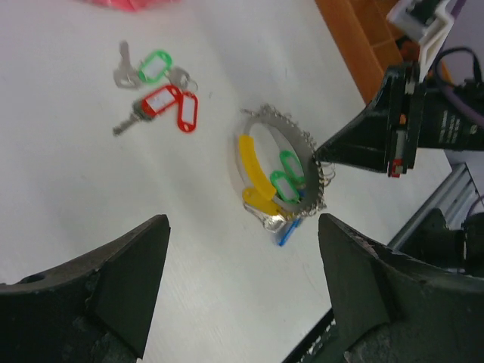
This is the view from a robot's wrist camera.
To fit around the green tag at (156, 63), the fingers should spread 0.9 inches.
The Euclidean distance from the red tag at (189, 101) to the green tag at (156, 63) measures 2.0 inches.
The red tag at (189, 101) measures 0.8 inches across.
